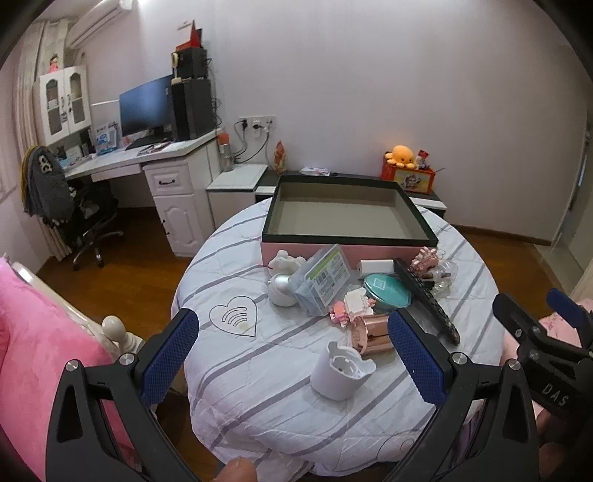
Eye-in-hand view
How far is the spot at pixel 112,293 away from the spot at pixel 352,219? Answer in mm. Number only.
1548
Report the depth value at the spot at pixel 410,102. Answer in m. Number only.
1.136
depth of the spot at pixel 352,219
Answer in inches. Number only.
18.1
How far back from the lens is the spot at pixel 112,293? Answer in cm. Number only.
116.1
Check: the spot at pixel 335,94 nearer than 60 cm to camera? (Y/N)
N
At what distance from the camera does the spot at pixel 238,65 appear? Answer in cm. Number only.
110.5
